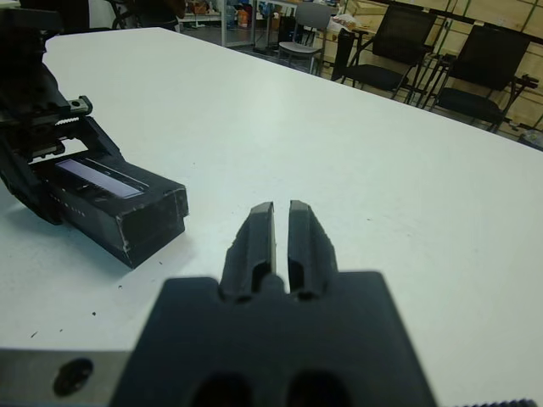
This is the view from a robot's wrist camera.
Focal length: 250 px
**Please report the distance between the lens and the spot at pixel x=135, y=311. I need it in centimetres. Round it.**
16 centimetres.

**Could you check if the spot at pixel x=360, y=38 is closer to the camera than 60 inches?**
Nope.

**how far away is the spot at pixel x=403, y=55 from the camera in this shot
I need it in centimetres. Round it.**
208 centimetres.

